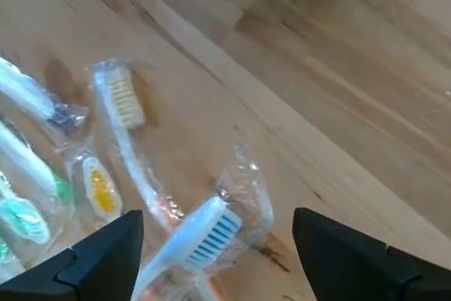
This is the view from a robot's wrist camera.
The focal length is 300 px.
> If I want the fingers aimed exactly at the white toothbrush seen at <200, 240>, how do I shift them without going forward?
0.9 cm to the left and 0.8 cm down
